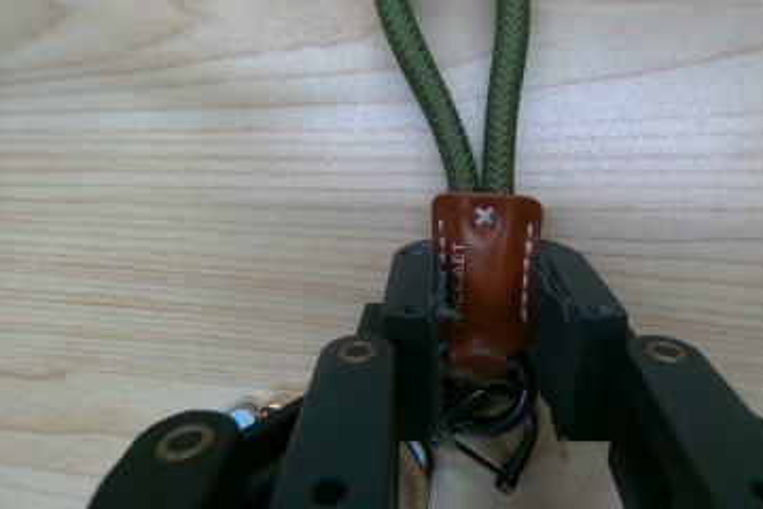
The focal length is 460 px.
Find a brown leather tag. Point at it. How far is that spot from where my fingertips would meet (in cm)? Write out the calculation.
Where the fingertips would meet: at (482, 281), depth ≈ 11.2 cm
Brown leather tag: at (486, 225), depth ≈ 8.2 cm
Forward = object depth - fingertip depth = 8.2 - 11.2 = -3.0 cm
Right of the fingertips ≈ -0.2 cm
Down from the fingertips ≈ -1.2 cm
Distance = √(forward² + right² + down²) = √((-3.0)² + (-0.2)² + (-1.2)²) = 3.2 cm
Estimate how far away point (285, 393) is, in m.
0.119
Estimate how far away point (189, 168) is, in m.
0.116
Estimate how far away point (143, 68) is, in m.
0.115
